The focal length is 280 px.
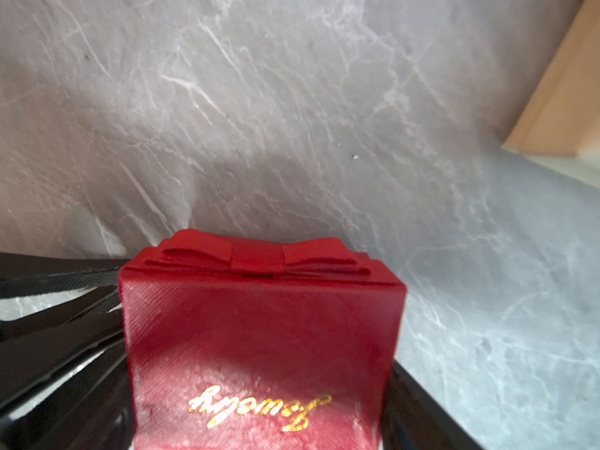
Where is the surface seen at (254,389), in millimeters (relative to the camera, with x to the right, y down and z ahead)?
(-15, 47, 87)

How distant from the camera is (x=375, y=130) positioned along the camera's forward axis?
0.113 metres

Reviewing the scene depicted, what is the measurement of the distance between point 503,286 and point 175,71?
0.523 ft

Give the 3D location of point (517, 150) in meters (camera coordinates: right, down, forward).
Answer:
(0.071, -0.024, 0.103)

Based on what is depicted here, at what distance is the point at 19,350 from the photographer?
2.68 inches

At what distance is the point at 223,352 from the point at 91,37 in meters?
0.128

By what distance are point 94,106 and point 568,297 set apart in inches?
8.38

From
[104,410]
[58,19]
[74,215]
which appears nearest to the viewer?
[104,410]

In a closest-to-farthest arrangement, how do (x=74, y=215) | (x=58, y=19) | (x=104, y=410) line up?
1. (x=104, y=410)
2. (x=58, y=19)
3. (x=74, y=215)

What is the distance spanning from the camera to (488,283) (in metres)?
0.131

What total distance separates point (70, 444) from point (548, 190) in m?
0.167

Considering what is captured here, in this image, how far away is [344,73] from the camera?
0.107 metres

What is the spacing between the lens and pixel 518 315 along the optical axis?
5.29 inches

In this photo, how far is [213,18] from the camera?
10.1cm

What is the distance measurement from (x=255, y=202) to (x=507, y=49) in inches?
4.09

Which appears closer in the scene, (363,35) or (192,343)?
(192,343)

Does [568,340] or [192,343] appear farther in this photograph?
[568,340]

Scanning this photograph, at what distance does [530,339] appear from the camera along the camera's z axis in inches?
5.41

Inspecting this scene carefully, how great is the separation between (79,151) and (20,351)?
0.083 meters

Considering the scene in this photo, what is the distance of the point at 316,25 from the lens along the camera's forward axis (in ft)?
0.337

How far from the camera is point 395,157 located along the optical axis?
0.116 m

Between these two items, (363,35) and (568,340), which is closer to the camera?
(363,35)

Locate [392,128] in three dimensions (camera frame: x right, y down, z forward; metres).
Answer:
(0.035, -0.035, 0.113)
